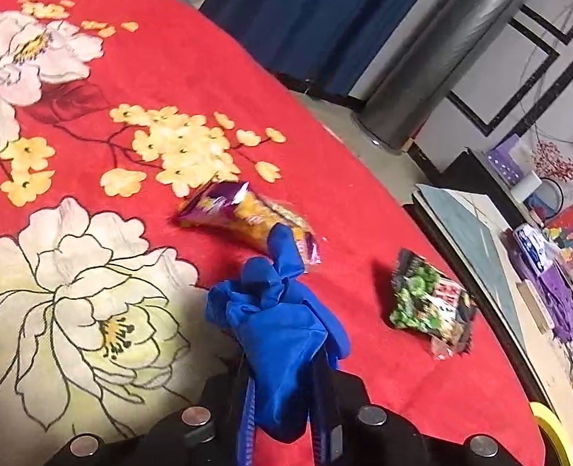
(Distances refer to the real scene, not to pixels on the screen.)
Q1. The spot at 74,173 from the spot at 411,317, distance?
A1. 8.1 in

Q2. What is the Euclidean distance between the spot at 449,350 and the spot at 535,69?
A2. 95.4 in

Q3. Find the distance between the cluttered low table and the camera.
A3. 35.6 in

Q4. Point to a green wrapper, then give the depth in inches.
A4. 430,300, 8.9 in

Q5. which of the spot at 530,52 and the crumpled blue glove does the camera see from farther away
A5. the spot at 530,52

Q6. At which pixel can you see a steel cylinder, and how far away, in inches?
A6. 451,40, 71.8 in

